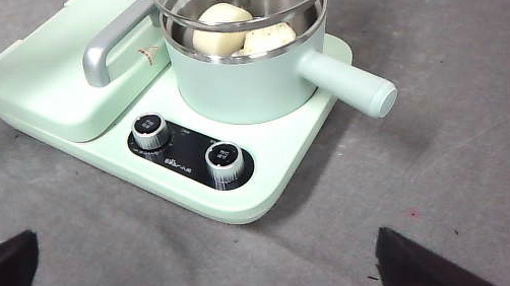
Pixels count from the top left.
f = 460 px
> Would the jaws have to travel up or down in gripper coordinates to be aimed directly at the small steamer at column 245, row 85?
down
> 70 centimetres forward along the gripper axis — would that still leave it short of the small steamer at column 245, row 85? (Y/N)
N
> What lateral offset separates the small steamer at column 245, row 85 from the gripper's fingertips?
right by 0.034 metres
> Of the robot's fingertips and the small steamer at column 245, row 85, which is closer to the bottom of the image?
the robot's fingertips
